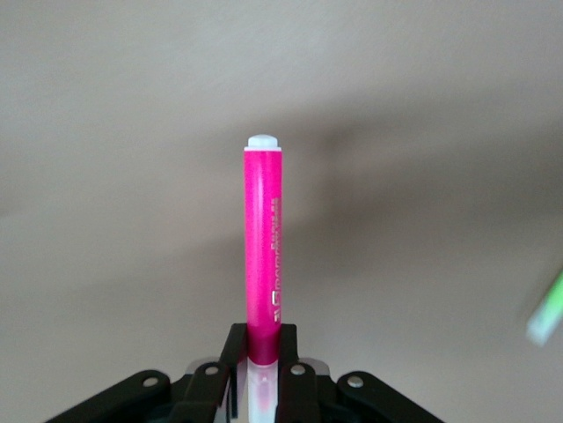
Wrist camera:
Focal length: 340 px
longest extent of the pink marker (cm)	9.6
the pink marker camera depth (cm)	13.1
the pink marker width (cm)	1.4
